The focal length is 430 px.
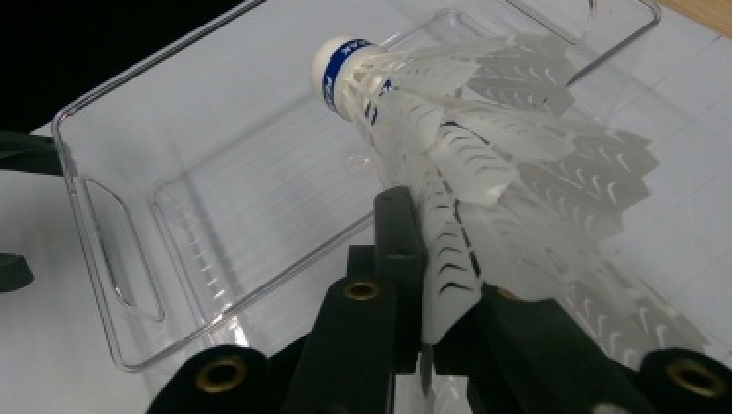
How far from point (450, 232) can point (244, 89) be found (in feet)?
0.911

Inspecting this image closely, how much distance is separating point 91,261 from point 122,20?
293 mm

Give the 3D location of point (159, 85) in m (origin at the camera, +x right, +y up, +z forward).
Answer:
(-0.165, 0.097, 0.347)

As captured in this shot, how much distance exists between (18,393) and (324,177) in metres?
0.212

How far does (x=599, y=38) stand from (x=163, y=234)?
306 mm

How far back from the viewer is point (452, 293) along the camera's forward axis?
0.073 metres

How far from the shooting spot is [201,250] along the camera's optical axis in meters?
0.261

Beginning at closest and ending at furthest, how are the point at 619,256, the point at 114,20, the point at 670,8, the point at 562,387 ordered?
the point at 562,387, the point at 619,256, the point at 670,8, the point at 114,20

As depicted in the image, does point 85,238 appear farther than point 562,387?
Yes

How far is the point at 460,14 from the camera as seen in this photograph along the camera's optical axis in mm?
309

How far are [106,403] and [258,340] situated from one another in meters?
0.089

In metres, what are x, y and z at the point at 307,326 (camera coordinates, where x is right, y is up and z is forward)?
(-0.031, -0.063, 0.223)

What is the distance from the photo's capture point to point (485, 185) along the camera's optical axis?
91 millimetres

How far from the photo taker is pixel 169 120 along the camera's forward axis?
32.5cm

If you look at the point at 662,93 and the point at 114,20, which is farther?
the point at 114,20

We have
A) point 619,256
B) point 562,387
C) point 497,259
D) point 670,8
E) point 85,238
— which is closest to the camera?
point 562,387

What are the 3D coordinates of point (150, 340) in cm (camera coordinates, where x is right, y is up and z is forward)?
(-12.0, -7.5, 24.0)

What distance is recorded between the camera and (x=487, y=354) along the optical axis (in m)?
0.066

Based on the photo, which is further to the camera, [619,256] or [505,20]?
[505,20]

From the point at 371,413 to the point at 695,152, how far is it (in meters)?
0.252

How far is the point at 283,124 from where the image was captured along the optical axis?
0.971 feet

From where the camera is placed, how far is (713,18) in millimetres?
284

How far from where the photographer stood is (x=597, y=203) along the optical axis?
11.6 centimetres
